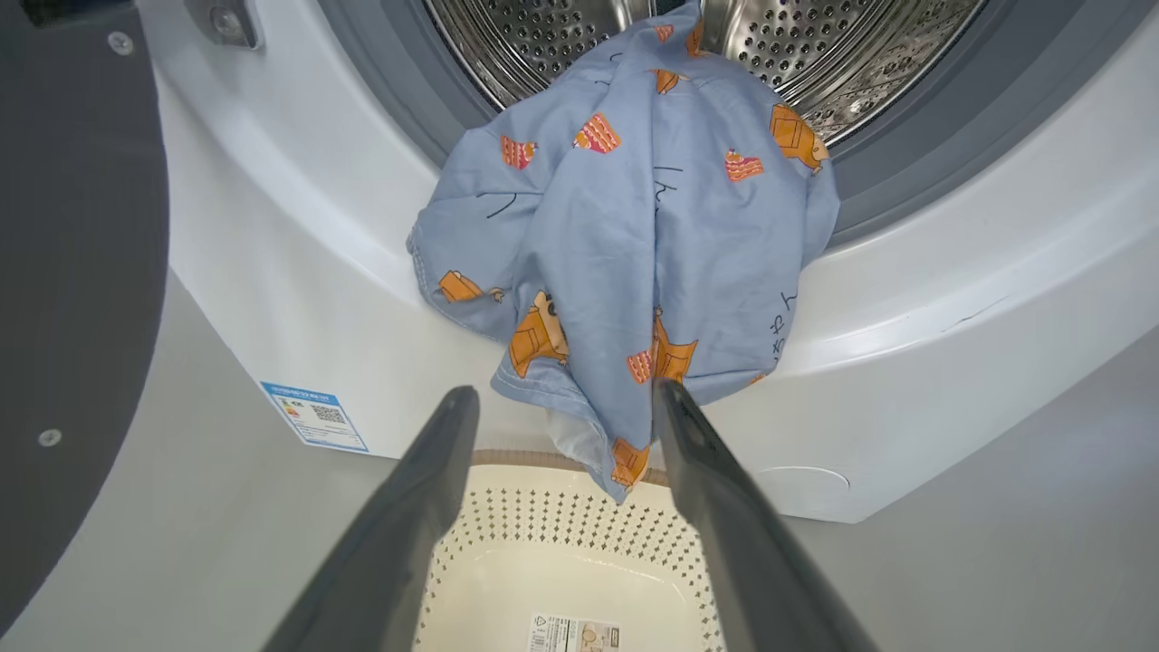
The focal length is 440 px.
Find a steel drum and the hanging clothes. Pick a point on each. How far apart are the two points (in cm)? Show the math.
Steel drum: at (815, 45), depth ~ 45.3 cm
Hanging clothes: at (634, 226), depth ~ 20.7 cm
Difference in the image plane ~ 32.8 cm
Depth difference = 45.3 - 20.7 = 24.6 cm
Total distance = sqrt(difference in the image plane**2 + depth difference**2) = sqrt(32.8**2 + 24.6**2) = 41.0 cm
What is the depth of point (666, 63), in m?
0.243
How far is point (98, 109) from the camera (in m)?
0.136
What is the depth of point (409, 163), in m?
0.218
